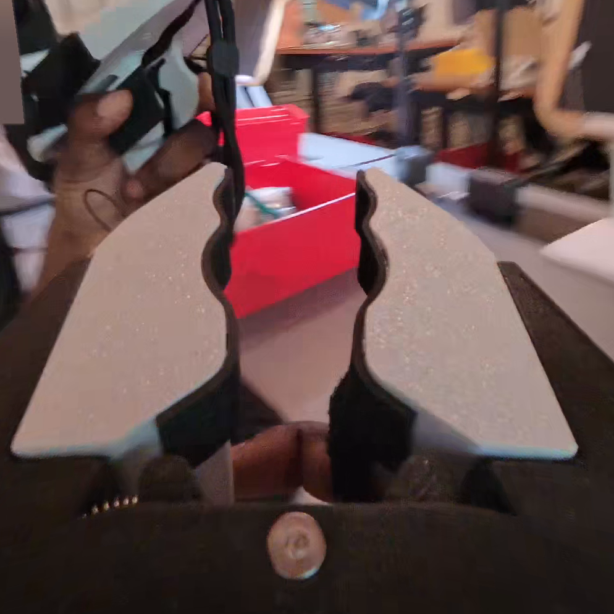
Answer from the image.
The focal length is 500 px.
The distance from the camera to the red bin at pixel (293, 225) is 0.51 m.
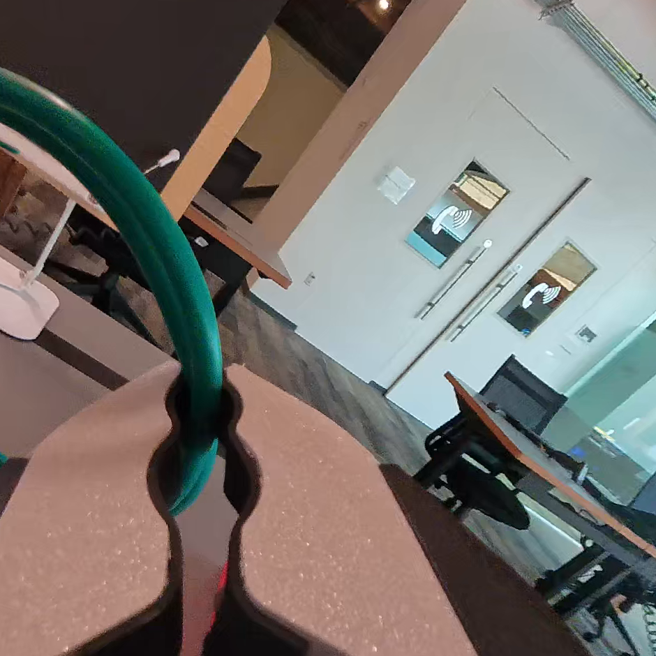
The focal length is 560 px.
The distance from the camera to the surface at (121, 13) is 0.53 m.
